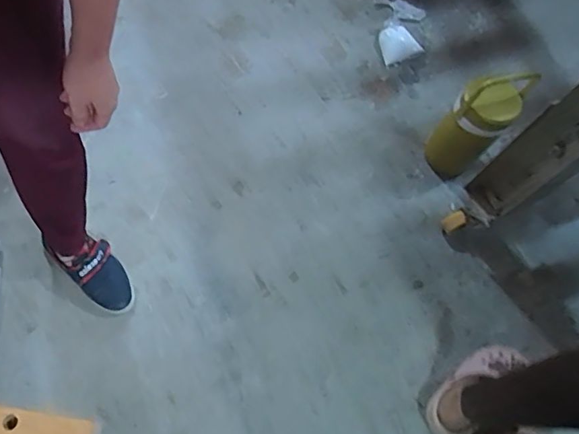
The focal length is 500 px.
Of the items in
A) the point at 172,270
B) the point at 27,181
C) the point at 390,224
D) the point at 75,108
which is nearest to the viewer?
the point at 75,108

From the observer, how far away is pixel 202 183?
3.766 ft

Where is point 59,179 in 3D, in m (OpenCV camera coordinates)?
(-0.377, -0.062, 0.786)

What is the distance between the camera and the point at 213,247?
109.1 centimetres

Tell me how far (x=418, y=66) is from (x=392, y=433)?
2.992 ft

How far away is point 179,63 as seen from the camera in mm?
1293

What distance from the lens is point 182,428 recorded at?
3.126ft

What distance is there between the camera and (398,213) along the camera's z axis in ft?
3.954

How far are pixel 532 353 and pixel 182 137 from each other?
2.976 ft

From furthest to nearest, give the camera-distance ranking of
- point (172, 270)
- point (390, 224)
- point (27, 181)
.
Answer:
point (390, 224) > point (172, 270) > point (27, 181)

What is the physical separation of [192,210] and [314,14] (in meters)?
0.649

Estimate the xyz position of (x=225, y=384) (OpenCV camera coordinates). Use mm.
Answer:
(-129, 337, 996)

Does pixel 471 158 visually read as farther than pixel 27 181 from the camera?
Yes

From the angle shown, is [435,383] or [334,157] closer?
[435,383]

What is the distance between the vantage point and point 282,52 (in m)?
1.322

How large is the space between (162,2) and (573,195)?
1186 millimetres

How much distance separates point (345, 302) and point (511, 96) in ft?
1.801

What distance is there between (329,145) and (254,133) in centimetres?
18.6

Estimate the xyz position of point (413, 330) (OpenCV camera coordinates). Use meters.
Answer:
(0.260, 0.242, 1.086)

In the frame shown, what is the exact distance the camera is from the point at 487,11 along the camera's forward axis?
1442mm

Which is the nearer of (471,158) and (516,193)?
(516,193)

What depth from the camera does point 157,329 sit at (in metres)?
1.013

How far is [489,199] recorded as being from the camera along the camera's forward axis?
110.0 centimetres
